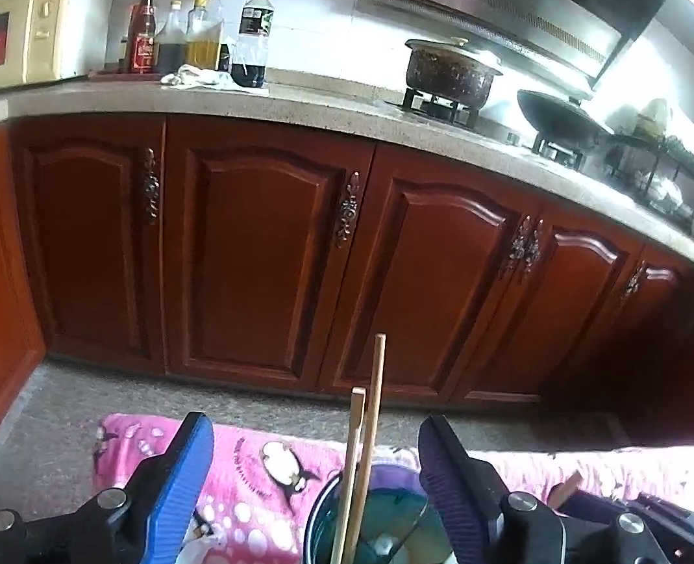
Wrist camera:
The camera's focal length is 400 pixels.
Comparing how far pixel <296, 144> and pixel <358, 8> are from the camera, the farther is pixel <358, 8>.
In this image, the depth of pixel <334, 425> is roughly one hundred eight centimetres.
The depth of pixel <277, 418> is one hundred six centimetres.
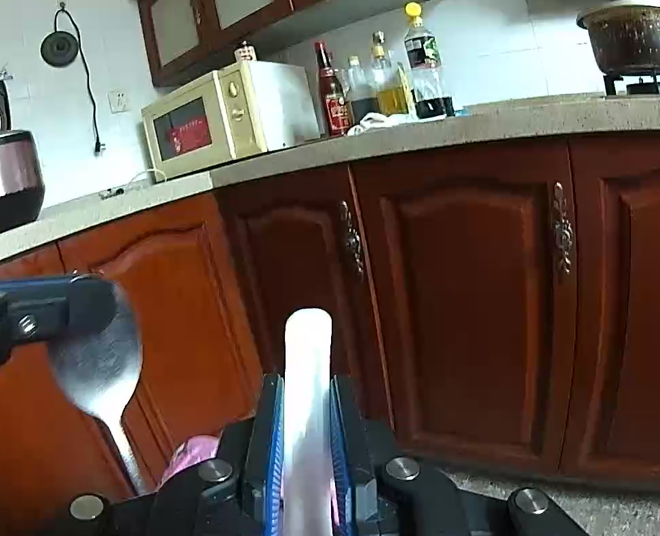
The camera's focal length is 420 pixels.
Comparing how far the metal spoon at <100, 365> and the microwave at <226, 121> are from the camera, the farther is the microwave.
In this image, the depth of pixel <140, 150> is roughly one hundred thirty-nine centimetres.
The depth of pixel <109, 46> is one hundred twenty-five centimetres.
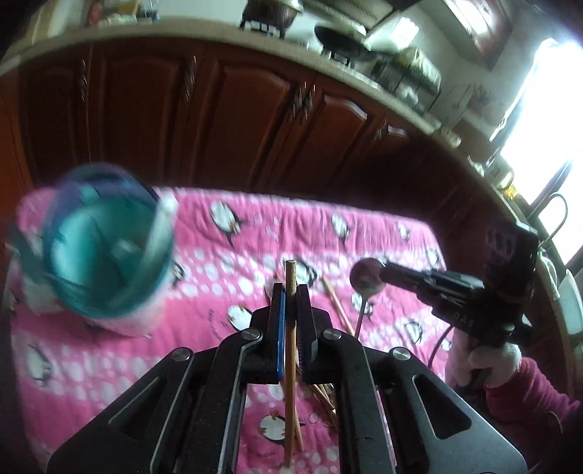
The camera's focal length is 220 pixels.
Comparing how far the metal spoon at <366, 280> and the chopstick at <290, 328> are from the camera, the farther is the metal spoon.
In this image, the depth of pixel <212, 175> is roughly ninety centimetres.
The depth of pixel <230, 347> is seven centimetres.
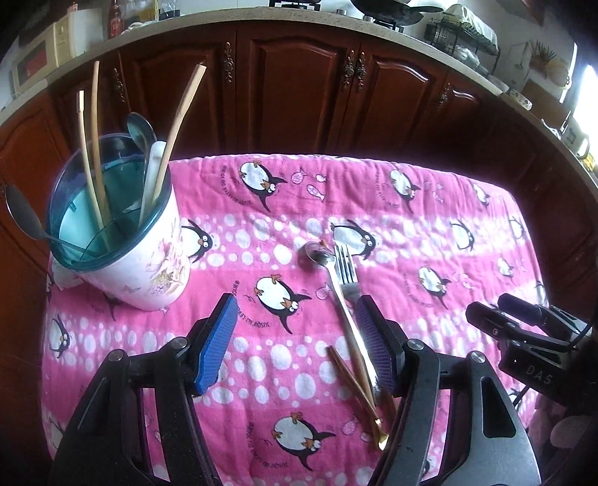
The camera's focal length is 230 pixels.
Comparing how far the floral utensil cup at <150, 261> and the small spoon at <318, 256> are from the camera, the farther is the small spoon.
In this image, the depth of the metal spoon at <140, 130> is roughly thirteen centimetres.
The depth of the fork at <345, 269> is twenty-five centimetres.
